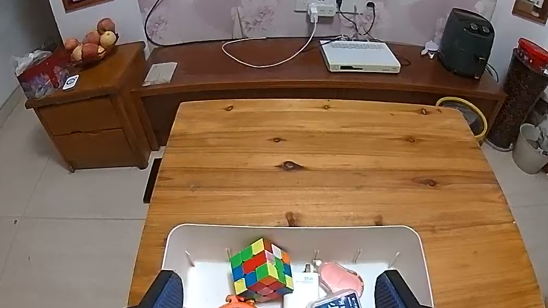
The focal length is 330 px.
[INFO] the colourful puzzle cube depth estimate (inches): 14.4
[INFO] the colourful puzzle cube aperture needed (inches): 2.8
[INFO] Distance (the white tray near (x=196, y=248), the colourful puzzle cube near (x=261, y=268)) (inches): 4.2
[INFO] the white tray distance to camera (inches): 16.6
